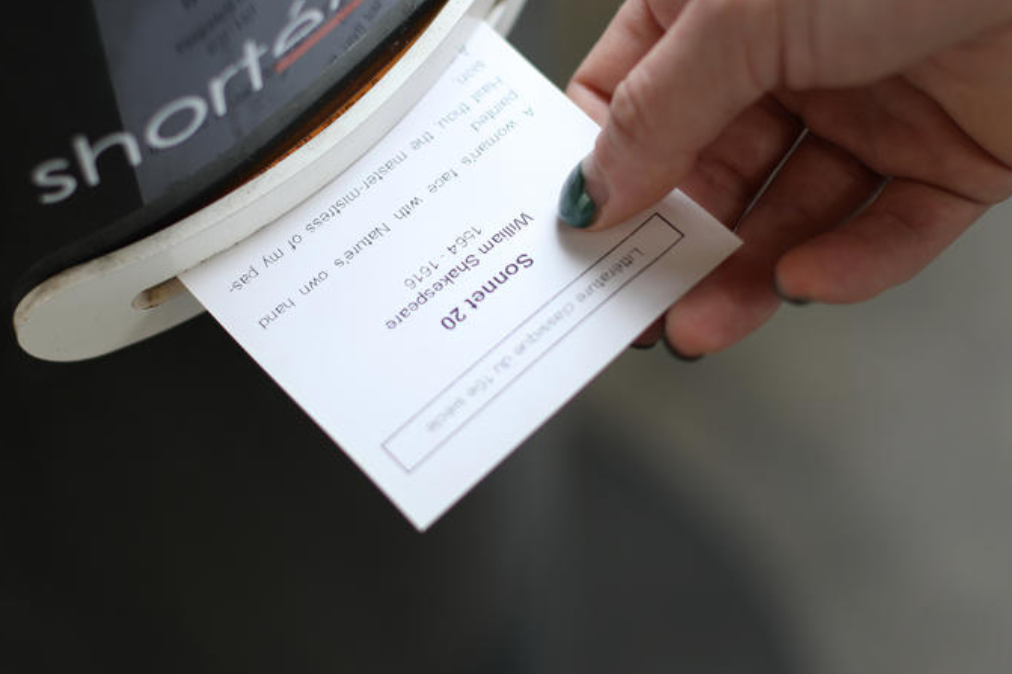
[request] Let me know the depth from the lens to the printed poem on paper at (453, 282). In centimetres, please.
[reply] About 41.5cm.
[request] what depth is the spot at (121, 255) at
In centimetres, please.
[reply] About 39.2cm.
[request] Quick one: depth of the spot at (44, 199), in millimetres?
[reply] About 374mm.
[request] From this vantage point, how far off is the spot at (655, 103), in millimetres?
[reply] About 412mm.
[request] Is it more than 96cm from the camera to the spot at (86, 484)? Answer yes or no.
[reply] No.
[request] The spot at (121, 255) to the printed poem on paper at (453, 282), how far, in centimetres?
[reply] About 6.4cm.
